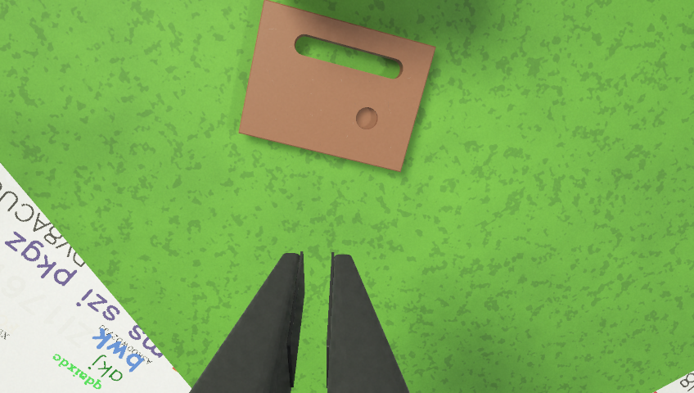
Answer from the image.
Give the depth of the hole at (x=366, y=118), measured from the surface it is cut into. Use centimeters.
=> About 0.3 cm.
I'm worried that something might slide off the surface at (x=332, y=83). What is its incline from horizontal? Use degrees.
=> About 0 deg.
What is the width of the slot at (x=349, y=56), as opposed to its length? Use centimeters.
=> About 0.9 cm.
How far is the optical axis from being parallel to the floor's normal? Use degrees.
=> About 14 deg.
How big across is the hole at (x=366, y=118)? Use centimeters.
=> About 1.0 cm.
